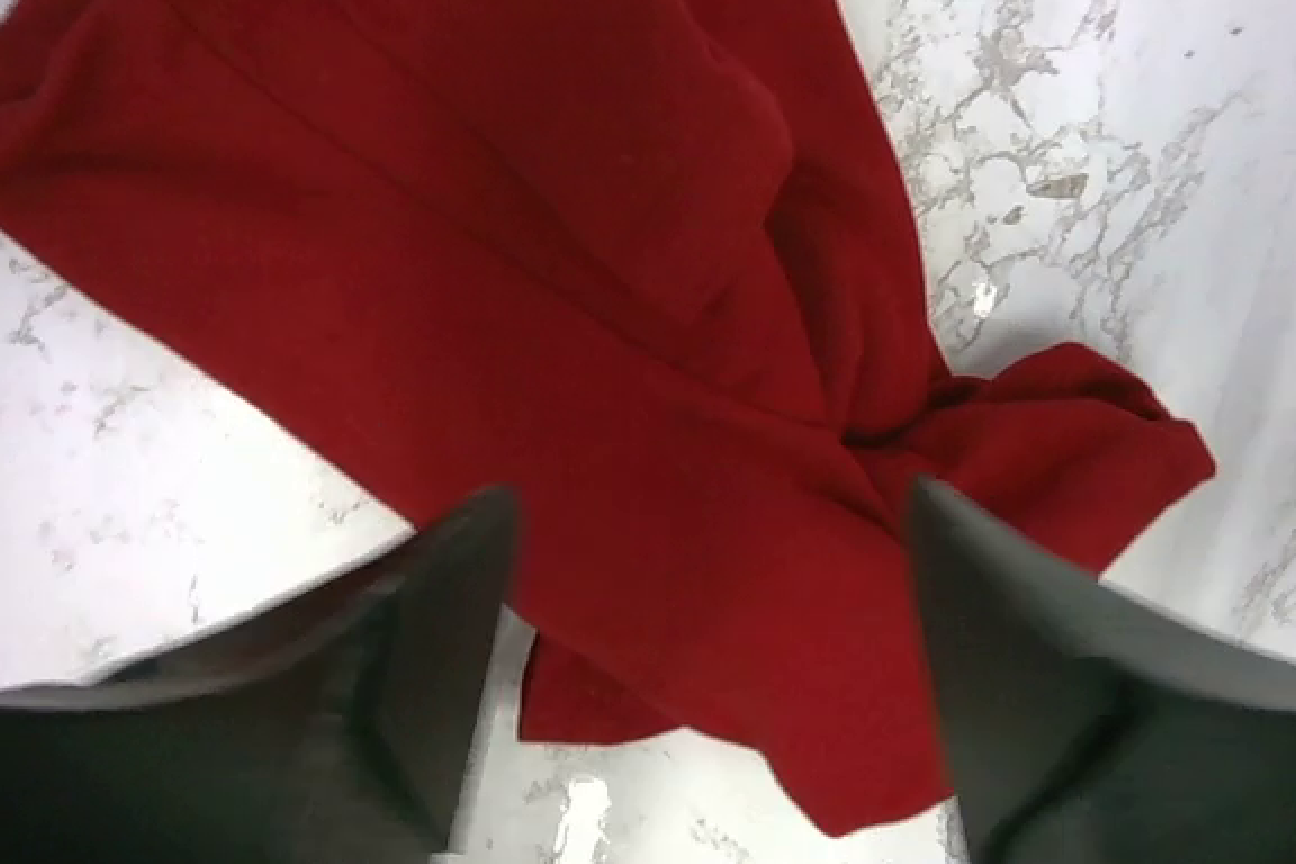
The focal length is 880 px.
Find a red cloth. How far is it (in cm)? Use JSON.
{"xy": [493, 165], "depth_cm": 23.0}
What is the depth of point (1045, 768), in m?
0.083
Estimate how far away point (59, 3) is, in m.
0.203
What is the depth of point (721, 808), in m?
0.345
